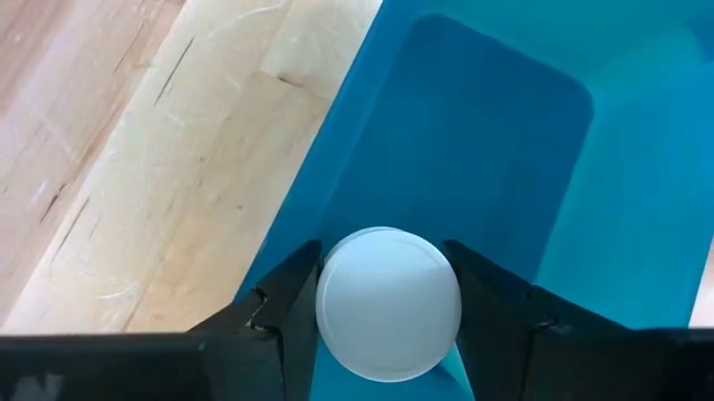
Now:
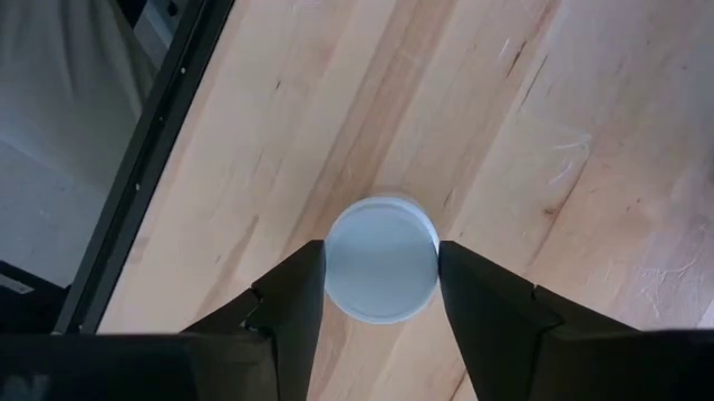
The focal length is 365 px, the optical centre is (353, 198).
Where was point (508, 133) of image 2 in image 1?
[39, 284]
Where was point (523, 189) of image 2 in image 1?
hidden
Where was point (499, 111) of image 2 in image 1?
[30, 260]
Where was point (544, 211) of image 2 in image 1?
hidden
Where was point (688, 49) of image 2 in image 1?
[242, 189]
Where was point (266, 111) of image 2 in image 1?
out of view
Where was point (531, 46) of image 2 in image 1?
[71, 188]
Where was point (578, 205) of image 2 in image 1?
hidden
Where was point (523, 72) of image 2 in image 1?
[61, 217]
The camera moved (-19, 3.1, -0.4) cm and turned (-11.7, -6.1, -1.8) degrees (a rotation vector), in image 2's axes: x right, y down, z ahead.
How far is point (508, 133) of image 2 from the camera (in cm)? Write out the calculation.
Same point in image 1: (39, 284)
Lens distortion: small
Without the rotation = (39, 284) rotated by (11.7, 6.1, 1.8) degrees = (106, 196)
Shift in x = 106 − 508 = -402 px
Pixels from centre = 106 − 353 = -247 px
Depth = (focal length × move right − pixels from centre × move ahead) ÷ shift = (365 × (-19) − (-247) × (-0.4)) ÷ (-402) = (-6935 − 98.8) ÷ (-402) = -7033.8 ÷ (-402) = 17.5 cm
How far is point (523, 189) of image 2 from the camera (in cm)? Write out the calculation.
Same point in image 1: hidden, so can't triangulate
Estimated depth ≈ 17.5 cm
